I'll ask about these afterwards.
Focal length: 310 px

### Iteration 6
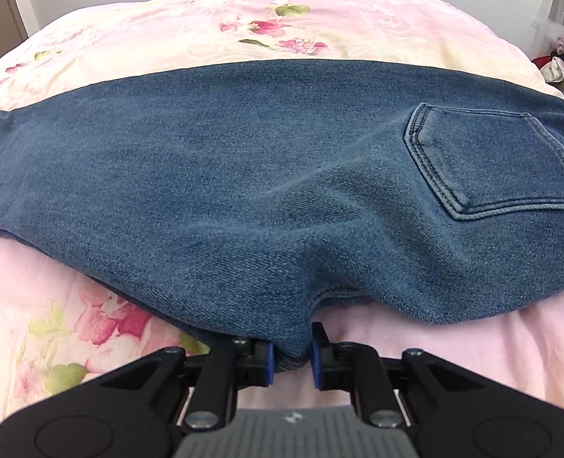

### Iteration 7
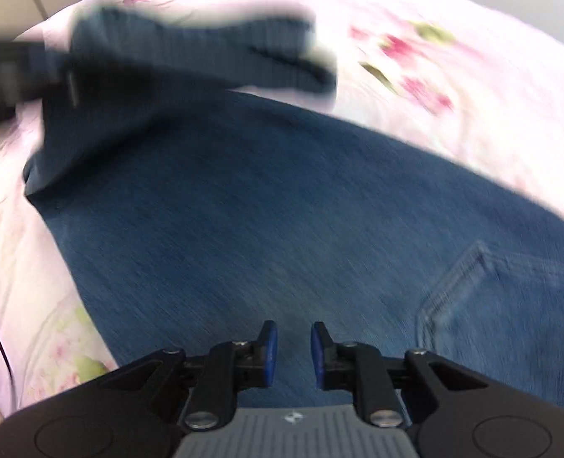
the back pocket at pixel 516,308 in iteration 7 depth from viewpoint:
0.175 metres.
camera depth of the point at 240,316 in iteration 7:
0.206 metres.
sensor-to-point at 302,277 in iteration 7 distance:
0.217 metres.
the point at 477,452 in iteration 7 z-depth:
0.038 metres.
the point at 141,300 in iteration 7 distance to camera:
0.218 metres.
